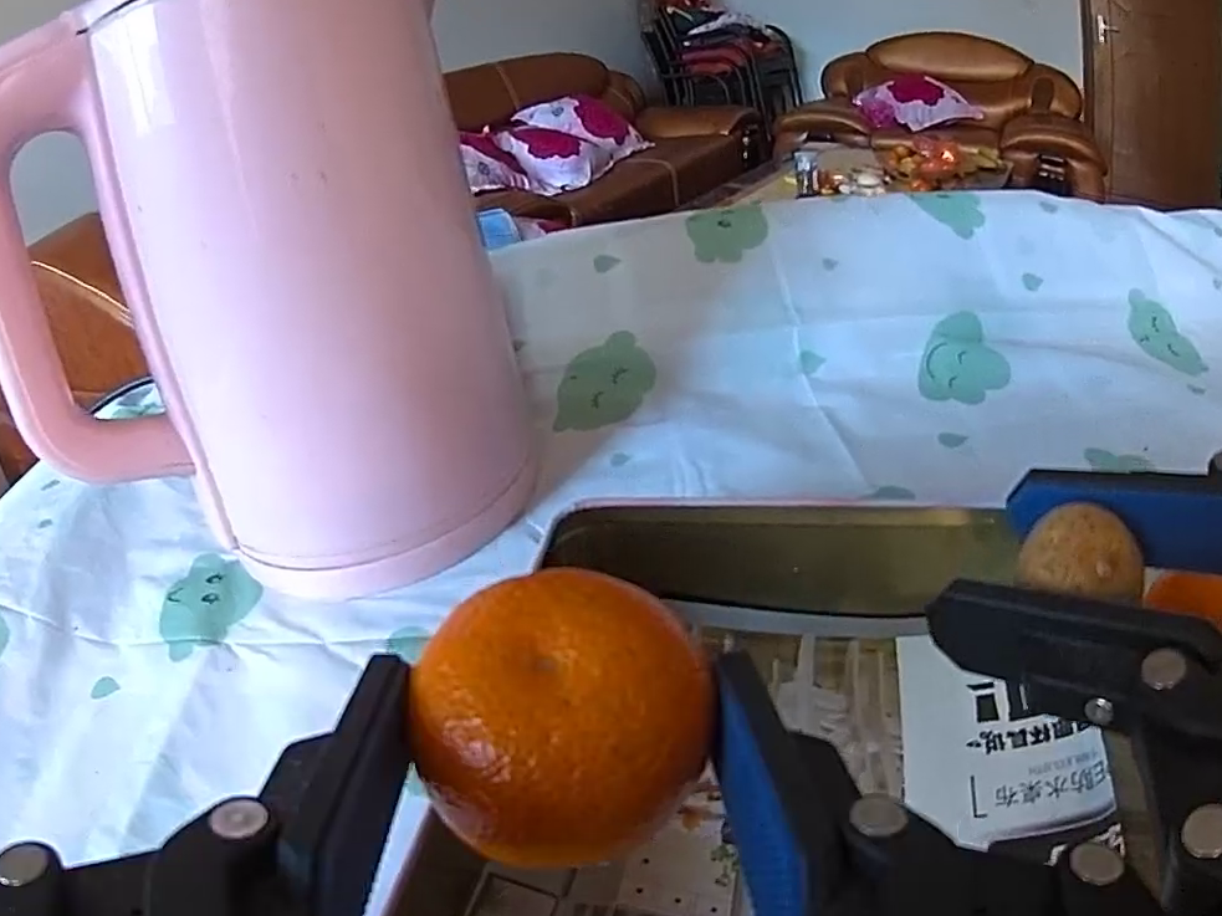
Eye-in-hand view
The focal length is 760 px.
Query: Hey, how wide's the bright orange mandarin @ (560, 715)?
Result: Around 4.4 cm across.
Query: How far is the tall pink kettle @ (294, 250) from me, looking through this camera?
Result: 21.8 cm, roughly.
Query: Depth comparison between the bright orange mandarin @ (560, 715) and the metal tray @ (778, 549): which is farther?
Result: The metal tray is more distant.
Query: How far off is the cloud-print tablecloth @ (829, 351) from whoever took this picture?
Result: I'd say 34.4 cm.
